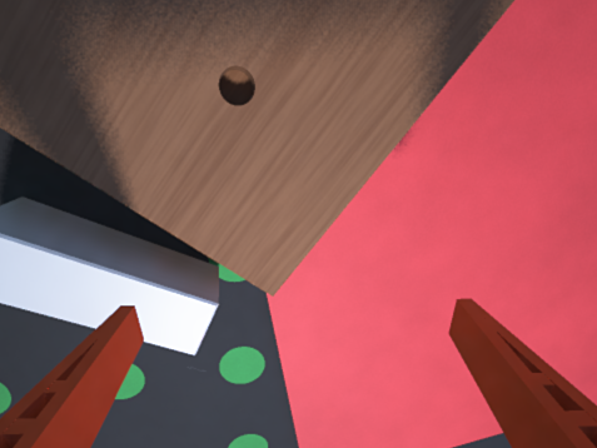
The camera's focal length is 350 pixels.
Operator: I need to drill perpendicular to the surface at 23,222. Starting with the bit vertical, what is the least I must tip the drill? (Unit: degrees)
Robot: 90 degrees
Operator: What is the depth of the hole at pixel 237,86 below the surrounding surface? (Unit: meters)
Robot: 0.009 m
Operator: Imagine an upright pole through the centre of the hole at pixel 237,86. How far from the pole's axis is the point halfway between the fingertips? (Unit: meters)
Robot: 0.058 m
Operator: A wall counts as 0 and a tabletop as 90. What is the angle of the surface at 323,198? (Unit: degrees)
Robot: 90 degrees
